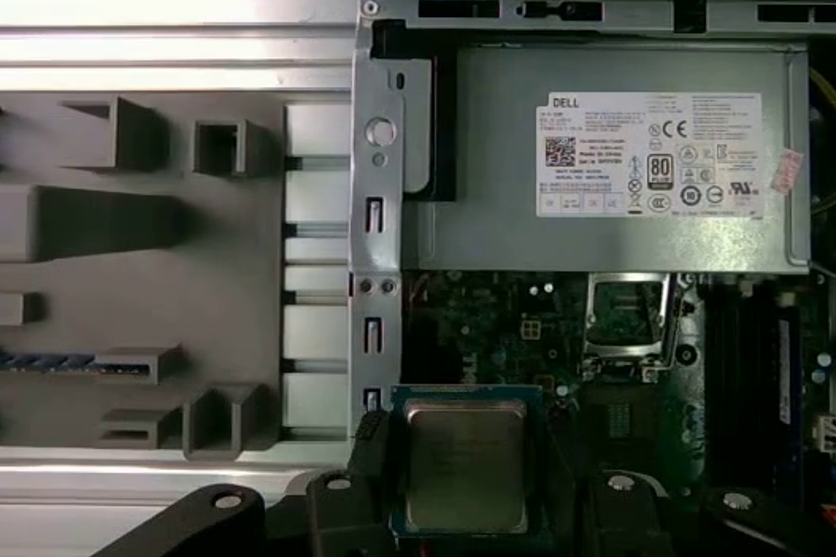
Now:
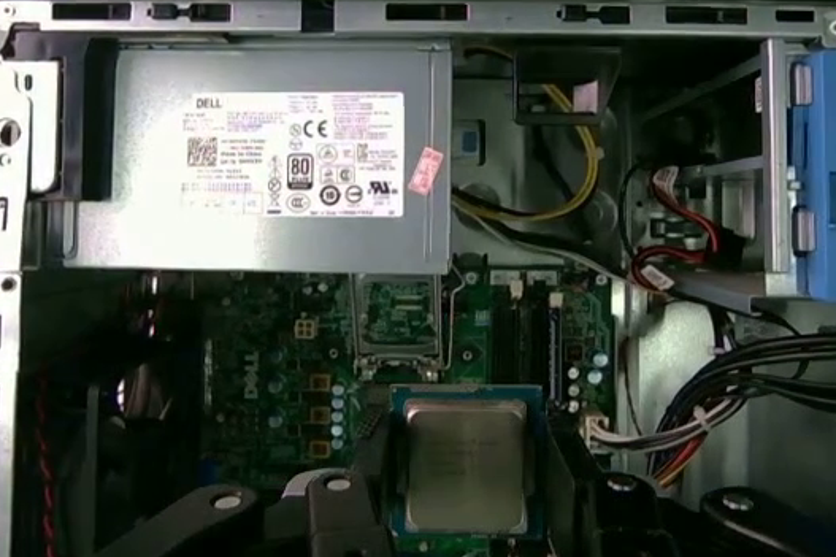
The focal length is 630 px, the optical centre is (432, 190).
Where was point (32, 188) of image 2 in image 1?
[407, 188]
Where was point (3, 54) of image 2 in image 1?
[374, 52]
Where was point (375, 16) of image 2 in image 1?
[746, 17]
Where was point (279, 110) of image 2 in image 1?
[638, 110]
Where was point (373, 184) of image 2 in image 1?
[734, 185]
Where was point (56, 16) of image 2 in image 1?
[422, 14]
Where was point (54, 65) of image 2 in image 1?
[427, 64]
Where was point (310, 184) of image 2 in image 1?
[670, 185]
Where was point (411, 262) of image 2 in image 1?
[774, 262]
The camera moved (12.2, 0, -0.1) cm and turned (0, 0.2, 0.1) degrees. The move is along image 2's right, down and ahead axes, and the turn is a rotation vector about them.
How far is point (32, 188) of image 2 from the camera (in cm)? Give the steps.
Match in image 1: (407, 188)
Lens distortion: small
Without the rotation = (407, 188) rotated by (0, -0.2, -0.1) degrees = (405, 188)
Disparity in x = 405 - 32 = 373 px
Pixels from centre = 405 - 432 = -27 px
Depth = (focal length * move right - pixels from centre * move ahead) / disparity = (630 * 12.2 - (-27) * (-0.1)) / 373 = (7686 - 2.7) / 373 = 7683.3 / 373 = 20.6 cm
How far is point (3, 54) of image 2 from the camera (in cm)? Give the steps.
Match in image 1: (374, 52)
Lens distortion: small
Without the rotation = (374, 52) rotated by (0, -0.2, -0.1) degrees = (372, 52)
Disparity in x = 372 - 3 = 369 px
Pixels from centre = 372 - 432 = -60 px
Depth = (focal length * move right - pixels from centre * move ahead) / disparity = (630 * 12.2 - (-60) * (-0.1)) / 369 = (7686 - 6) / 369 = 7680 / 369 = 20.8 cm
